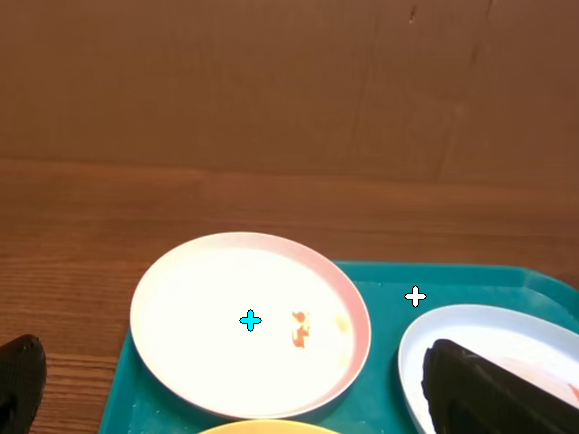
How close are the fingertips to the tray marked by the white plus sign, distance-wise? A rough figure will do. About 33 centimetres straight-line.
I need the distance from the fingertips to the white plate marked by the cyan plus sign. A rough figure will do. 24 centimetres in a straight line.
